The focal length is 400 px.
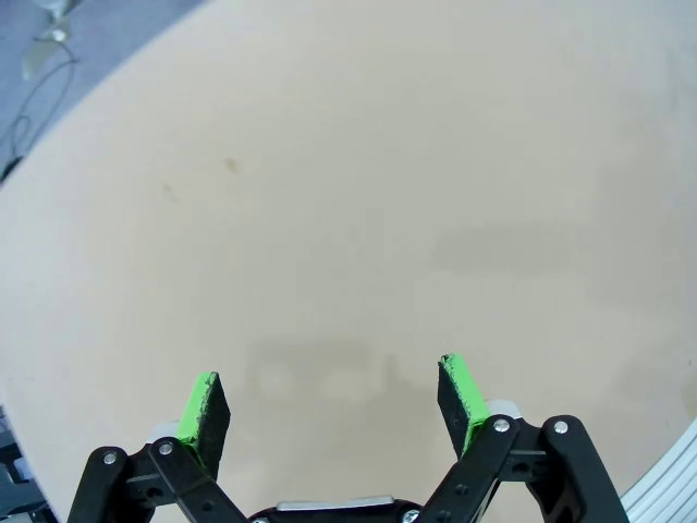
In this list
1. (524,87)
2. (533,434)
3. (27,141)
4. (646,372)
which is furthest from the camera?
(27,141)

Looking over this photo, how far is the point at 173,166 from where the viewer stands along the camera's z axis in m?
0.313

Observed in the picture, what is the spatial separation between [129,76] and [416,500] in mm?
475

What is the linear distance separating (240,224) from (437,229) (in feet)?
0.490

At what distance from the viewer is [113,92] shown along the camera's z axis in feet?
1.110

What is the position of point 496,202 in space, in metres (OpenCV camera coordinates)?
(0.111, -0.049, 0.279)

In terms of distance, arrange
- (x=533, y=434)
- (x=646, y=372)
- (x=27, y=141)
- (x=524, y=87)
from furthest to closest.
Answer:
1. (x=27, y=141)
2. (x=524, y=87)
3. (x=646, y=372)
4. (x=533, y=434)

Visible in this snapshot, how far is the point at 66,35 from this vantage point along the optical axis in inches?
61.91

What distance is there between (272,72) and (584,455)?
0.348 metres

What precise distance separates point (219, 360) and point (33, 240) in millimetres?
259

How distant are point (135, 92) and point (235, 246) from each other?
0.694ft

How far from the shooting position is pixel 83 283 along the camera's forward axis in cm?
30.7

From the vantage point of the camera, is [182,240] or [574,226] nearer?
[574,226]

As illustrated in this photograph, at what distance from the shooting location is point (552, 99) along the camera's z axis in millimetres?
285

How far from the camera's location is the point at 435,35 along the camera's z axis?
1.001 ft

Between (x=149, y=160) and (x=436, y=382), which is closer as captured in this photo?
(x=436, y=382)

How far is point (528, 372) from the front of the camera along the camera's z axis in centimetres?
25.8

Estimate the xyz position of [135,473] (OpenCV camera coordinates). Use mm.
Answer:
(-56, 55, 84)

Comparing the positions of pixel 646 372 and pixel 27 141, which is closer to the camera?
pixel 646 372

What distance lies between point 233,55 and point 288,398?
1.006 ft

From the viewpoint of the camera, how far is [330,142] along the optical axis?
300 millimetres

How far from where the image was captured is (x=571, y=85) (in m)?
0.286

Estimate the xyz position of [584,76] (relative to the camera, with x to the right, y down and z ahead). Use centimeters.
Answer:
(21.6, -17.4, 28.6)
